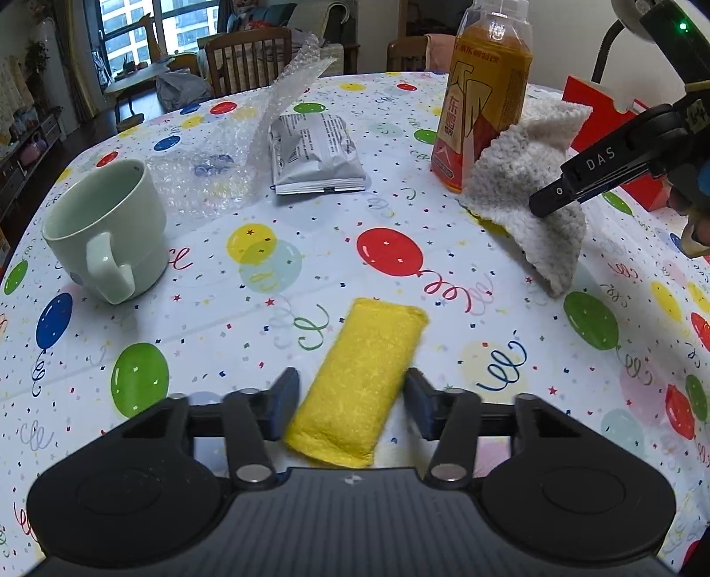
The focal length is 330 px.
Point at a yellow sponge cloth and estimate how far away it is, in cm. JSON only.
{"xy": [336, 425], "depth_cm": 13.3}
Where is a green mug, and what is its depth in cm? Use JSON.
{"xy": [104, 229], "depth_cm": 14.2}
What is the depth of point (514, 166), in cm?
21.5
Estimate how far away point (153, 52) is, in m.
2.723
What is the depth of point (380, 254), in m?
0.221
